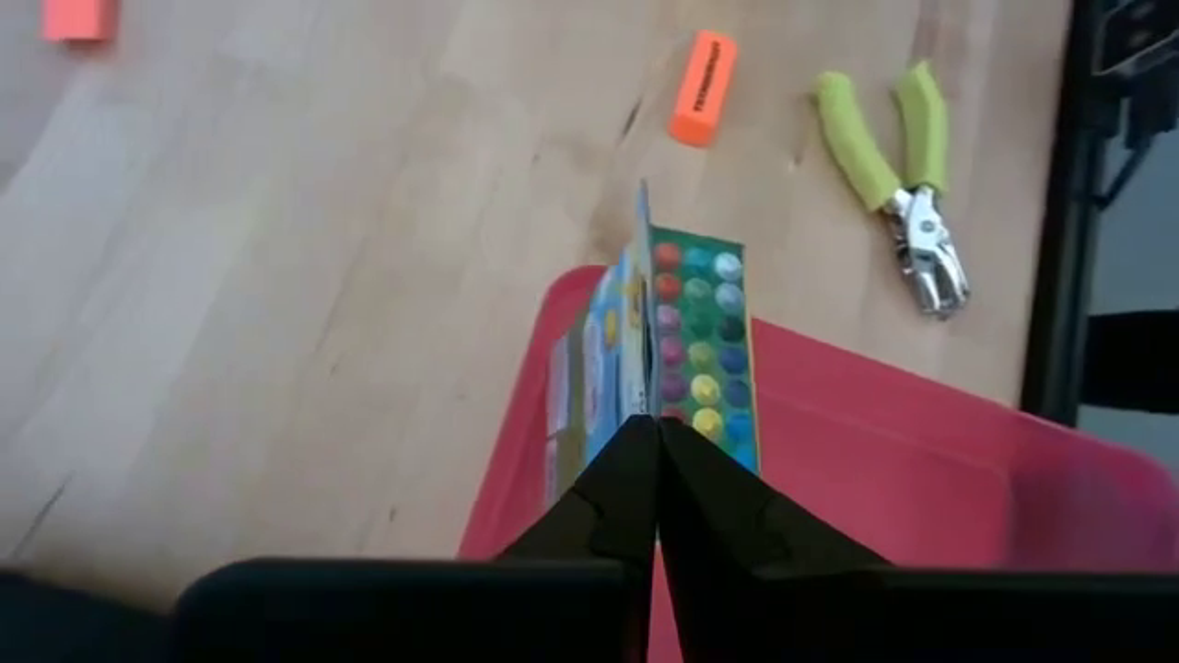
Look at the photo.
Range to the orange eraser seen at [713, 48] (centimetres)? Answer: The depth is 30.1 centimetres.
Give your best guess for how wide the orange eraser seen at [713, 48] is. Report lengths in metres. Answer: Maybe 0.022 metres.
